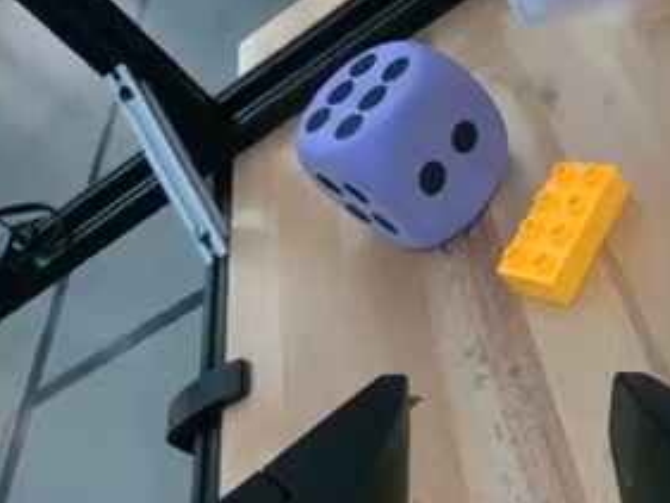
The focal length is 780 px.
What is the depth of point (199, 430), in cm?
43.5
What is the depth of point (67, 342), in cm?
250.8
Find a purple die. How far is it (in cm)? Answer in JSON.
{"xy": [401, 139], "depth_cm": 36.3}
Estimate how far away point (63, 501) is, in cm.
200.6
